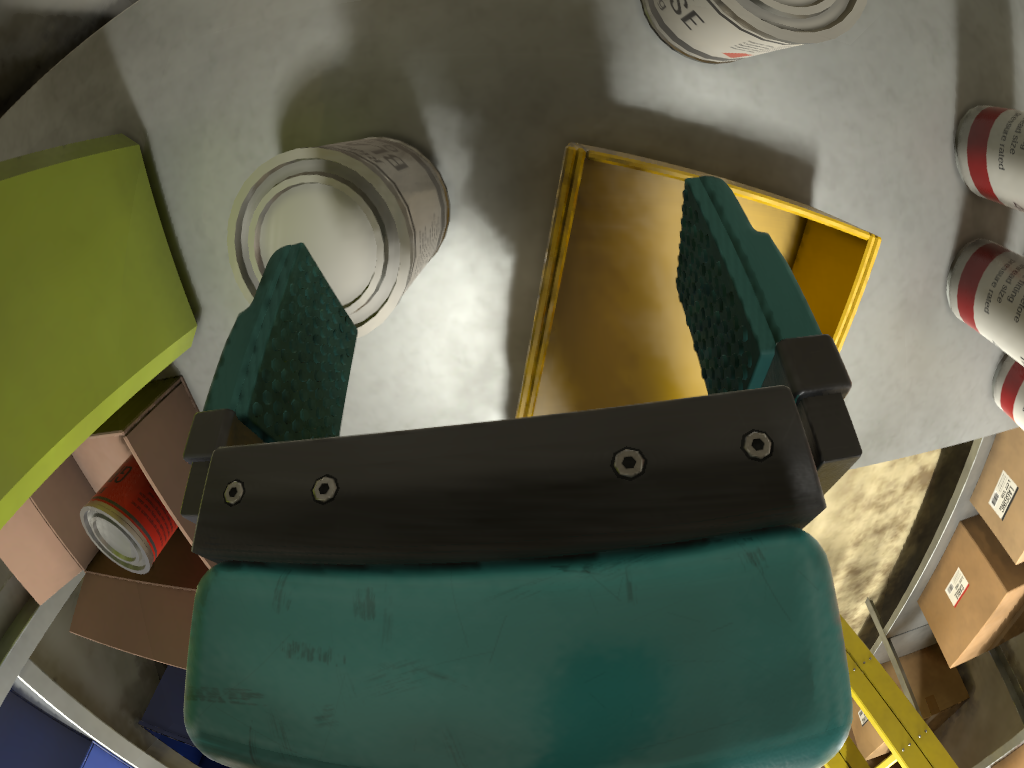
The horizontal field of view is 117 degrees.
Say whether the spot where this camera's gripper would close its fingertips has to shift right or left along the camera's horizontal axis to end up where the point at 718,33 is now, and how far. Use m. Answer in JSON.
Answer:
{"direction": "right", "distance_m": 0.087}

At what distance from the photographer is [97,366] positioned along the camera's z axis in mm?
208

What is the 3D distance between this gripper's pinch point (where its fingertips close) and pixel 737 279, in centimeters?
6.3

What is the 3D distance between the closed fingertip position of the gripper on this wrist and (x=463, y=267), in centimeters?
16.3

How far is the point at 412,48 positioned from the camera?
22.2cm

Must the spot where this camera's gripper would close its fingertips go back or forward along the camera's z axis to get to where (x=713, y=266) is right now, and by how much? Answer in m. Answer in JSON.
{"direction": "back", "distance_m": 0.031}

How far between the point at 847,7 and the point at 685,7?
66 mm

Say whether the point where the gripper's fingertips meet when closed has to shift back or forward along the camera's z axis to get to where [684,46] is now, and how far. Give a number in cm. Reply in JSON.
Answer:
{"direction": "forward", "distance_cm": 7.2}

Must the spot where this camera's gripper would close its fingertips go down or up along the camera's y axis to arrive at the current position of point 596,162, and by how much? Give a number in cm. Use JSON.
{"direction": "up", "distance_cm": 8.5}

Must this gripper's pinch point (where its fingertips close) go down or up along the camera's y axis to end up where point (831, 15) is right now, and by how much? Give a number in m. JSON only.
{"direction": "up", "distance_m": 0.104}

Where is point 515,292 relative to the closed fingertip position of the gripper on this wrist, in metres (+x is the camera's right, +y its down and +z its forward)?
(0.006, -0.021, 0.163)

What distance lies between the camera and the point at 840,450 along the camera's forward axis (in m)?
0.065

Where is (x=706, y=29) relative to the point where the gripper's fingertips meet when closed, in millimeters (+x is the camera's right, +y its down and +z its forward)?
(84, -113, 33)

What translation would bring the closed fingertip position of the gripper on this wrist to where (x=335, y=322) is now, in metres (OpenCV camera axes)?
(-0.046, 0.015, 0.006)

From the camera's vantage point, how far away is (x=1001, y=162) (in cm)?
17.1

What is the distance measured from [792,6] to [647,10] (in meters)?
0.099

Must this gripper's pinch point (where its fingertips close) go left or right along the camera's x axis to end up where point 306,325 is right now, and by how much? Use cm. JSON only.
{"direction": "left", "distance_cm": 4.8}

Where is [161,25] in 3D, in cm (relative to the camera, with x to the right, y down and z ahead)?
(-22.4, -22.9, 20.6)

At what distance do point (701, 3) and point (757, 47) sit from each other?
1.27 inches

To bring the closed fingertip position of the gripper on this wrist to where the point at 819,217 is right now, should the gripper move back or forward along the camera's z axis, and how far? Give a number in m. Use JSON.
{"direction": "forward", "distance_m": 0.060}
